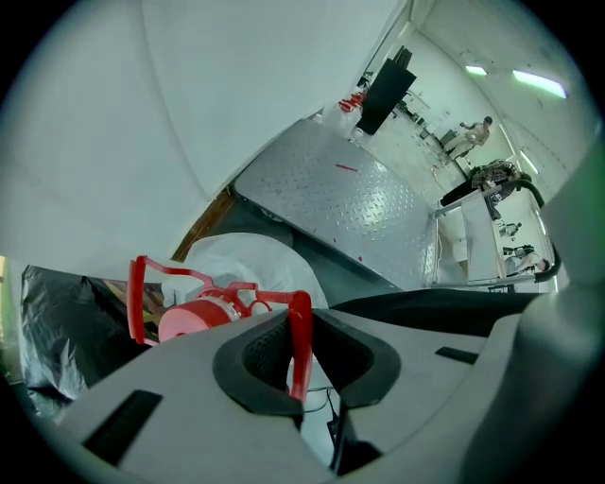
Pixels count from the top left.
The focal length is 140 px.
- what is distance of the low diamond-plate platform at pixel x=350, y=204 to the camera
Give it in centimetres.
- Depth: 59.1 cm.
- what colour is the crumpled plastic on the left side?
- it's black.
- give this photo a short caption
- gripper view of a busy workspace
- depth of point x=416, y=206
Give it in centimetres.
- Its depth is about 73.1 cm.
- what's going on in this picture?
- a fisheye wrist camera looks past a gripper at a red object on something white, with a metal platform and a few people further back in a white room.
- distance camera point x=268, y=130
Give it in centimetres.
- About 53.7 cm.
